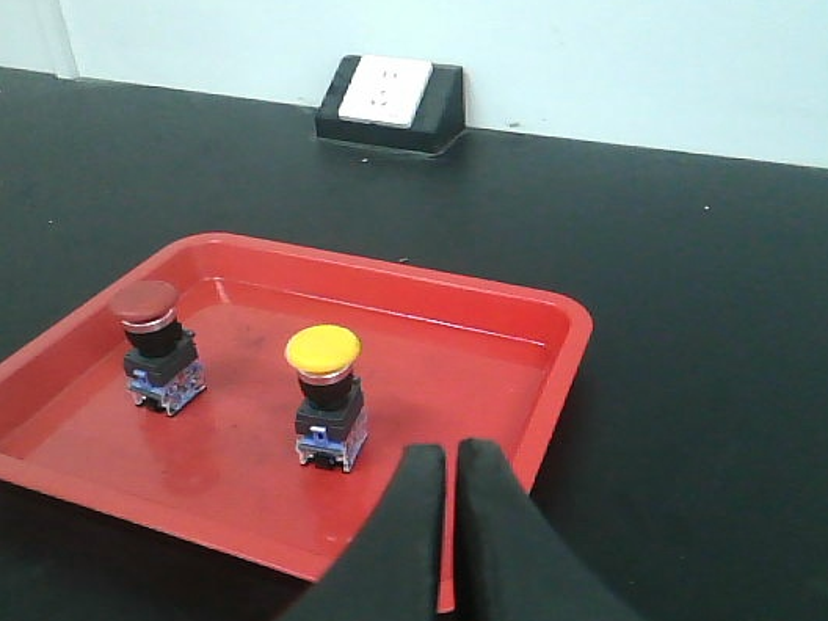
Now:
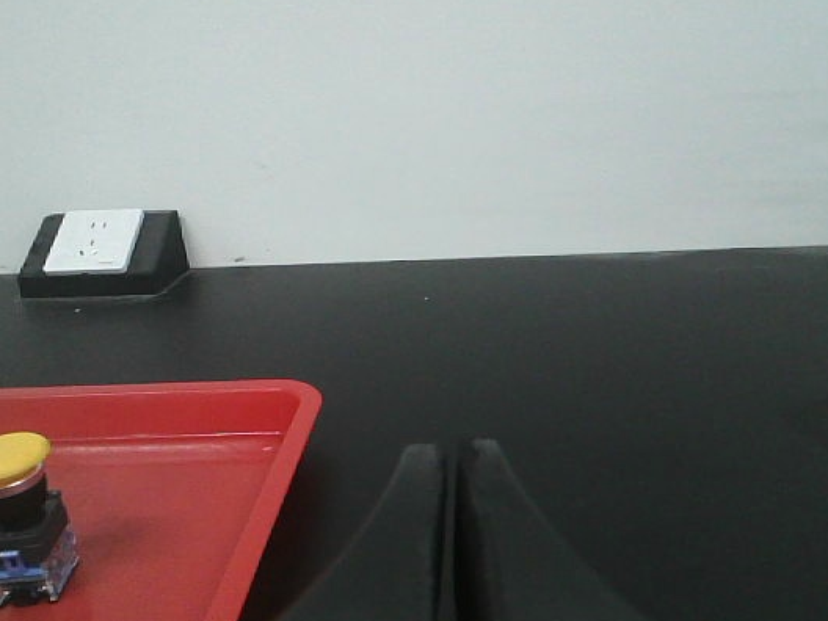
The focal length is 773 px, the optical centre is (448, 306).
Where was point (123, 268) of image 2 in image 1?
[407, 124]
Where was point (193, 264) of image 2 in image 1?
[470, 123]
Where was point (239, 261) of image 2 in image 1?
[514, 126]
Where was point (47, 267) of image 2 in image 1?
[342, 111]
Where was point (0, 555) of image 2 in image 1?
[311, 429]
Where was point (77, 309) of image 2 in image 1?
[364, 159]
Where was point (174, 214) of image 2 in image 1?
[460, 70]
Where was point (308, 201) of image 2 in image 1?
[596, 74]
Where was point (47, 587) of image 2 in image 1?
[343, 459]
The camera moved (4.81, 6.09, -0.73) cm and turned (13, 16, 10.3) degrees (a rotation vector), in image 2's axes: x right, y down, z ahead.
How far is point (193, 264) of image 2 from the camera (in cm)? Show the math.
Same point in image 1: (470, 123)
Lens distortion: small
Corrected for the turn = (470, 123) rotated by (-13, -16, -10.3) degrees = (235, 317)
Parallax in y = 317 - 264 = 53 px
Pixels from centre = 317 - 306 = 11 px
Depth = (focal length * move down - pixels from centre * move ahead) / parallax = (773 * 6.09 - 11 * (-0.73)) / 53 = (4707.57 - (-8.03)) / 53 = 4715.6 / 53 = 89.0 cm
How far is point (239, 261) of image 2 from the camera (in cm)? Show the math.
Same point in image 1: (514, 126)
Lens distortion: small
Corrected for the turn = (514, 126) rotated by (-13, -16, -10.3) degrees = (280, 314)
Parallax in y = 314 - 261 = 53 px
Pixels from centre = 314 - 306 = 8 px
Depth = (focal length * move down - pixels from centre * move ahead) / parallax = (773 * 6.09 - 8 * (-0.73)) / 53 = (4707.57 - (-5.84)) / 53 = 4713.41 / 53 = 88.9 cm
